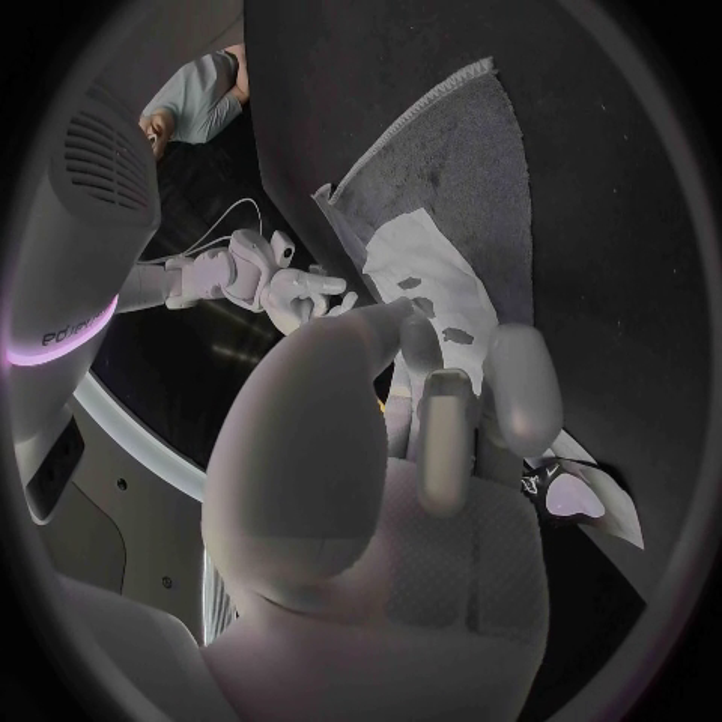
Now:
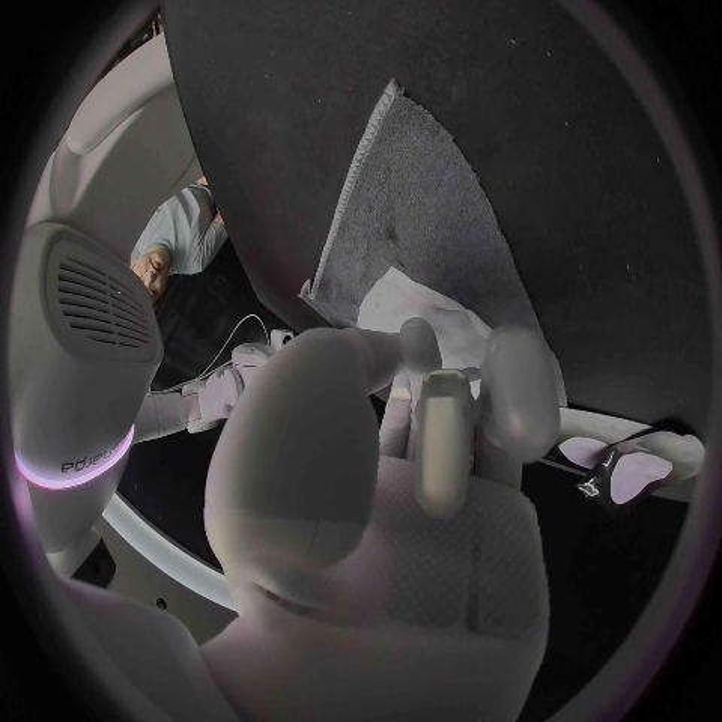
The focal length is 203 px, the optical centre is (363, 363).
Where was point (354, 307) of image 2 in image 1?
[369, 228]
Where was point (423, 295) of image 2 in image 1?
[443, 247]
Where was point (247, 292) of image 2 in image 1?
[250, 175]
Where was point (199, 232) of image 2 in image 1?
[210, 101]
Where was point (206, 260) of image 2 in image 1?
[213, 132]
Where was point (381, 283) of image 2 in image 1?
[406, 217]
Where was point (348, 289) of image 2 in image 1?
[369, 209]
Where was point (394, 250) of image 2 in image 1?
[431, 194]
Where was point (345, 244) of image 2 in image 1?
[382, 165]
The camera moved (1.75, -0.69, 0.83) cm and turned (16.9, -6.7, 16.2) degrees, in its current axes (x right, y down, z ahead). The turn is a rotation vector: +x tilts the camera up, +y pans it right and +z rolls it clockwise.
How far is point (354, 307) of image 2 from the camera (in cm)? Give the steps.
Match in image 1: (369, 228)
Lens distortion: too large to triangulate
Depth ≈ 23.1 cm
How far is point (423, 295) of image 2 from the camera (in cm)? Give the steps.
Match in image 1: (443, 247)
Lens distortion: too large to triangulate
Depth ≈ 15.0 cm
